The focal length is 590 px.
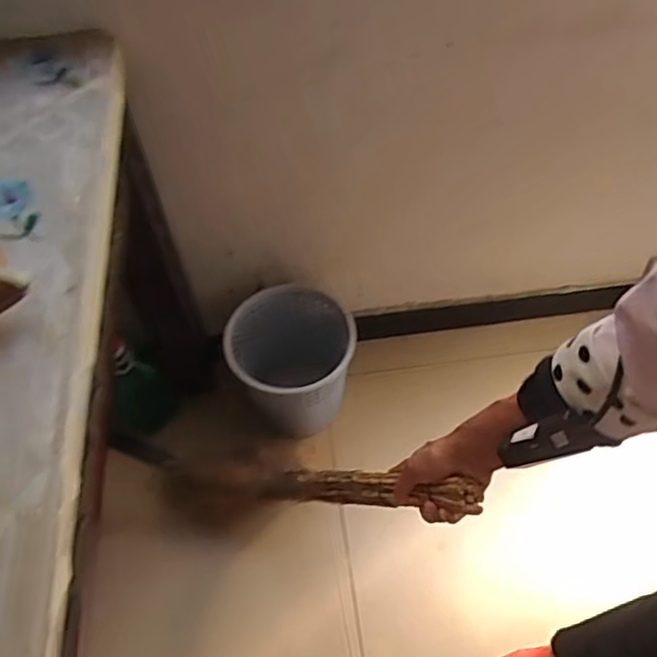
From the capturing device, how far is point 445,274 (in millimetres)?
1212

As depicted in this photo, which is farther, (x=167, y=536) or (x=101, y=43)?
(x=167, y=536)

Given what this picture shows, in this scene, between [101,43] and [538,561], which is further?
[538,561]

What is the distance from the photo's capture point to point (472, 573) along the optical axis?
110.0 centimetres

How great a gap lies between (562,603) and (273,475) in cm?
56.4

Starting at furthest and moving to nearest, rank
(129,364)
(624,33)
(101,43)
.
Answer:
(129,364) → (624,33) → (101,43)

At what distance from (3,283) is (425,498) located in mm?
433

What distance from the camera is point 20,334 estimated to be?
466 millimetres

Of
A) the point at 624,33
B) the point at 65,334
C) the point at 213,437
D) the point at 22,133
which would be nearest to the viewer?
the point at 65,334

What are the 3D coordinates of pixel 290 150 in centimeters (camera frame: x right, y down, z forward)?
(-5.9, -27.5, 91.7)

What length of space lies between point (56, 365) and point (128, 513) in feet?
2.263

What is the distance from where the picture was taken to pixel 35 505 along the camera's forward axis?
1.283ft

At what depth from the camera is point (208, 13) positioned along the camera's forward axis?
0.710m

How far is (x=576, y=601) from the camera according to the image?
1061mm

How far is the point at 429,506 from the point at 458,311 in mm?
744

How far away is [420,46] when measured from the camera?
0.801 meters

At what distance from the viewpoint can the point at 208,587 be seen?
1053mm

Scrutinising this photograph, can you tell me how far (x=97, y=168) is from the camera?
1.877 feet

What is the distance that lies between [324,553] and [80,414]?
783 millimetres

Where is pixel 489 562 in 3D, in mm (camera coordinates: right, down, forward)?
(300, 435, 1105)

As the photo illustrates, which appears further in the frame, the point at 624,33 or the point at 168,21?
the point at 624,33

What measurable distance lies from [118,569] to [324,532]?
368 mm

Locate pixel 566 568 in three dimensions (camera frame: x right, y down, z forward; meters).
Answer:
(0.435, 0.438, 1.085)
